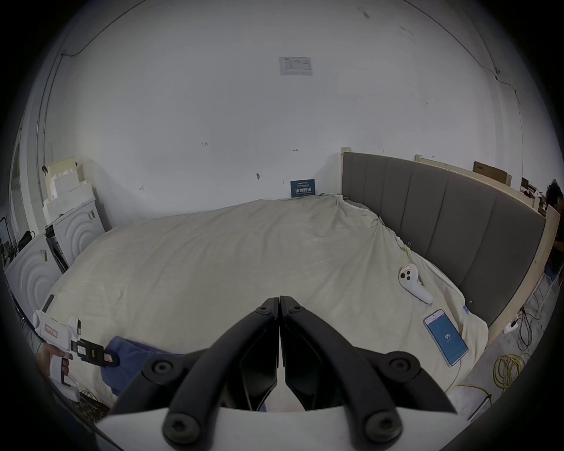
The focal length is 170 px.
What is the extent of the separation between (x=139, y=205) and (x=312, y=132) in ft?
4.91

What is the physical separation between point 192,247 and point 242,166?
67.0 centimetres

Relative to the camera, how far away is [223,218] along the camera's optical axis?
917 millimetres

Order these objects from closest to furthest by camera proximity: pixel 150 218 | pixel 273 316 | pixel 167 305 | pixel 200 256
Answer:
pixel 273 316 → pixel 167 305 → pixel 200 256 → pixel 150 218

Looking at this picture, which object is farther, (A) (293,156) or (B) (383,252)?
(A) (293,156)

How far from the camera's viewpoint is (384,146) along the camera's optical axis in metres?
1.09

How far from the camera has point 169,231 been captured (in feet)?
2.68

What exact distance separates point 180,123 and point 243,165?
0.58m

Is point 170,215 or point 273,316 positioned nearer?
point 273,316

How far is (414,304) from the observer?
0.31 m

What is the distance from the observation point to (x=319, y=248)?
0.57m

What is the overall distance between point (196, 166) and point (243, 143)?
0.37 meters

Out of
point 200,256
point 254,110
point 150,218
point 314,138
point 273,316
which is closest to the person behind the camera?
point 273,316

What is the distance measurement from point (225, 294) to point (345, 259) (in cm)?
37.5

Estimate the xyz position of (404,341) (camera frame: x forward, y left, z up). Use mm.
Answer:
(234, -261, -247)

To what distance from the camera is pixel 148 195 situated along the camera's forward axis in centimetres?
105.8

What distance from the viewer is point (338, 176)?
46.06 inches

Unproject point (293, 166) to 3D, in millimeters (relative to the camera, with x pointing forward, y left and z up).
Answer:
(1113, -74, 415)

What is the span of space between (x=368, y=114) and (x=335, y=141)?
0.38 m

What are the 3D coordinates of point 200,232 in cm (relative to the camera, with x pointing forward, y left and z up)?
(76.7, 40.7, -3.3)

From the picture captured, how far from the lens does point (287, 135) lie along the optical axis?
1.02 meters

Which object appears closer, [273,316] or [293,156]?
[273,316]

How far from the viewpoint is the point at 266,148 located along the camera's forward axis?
40.98 inches
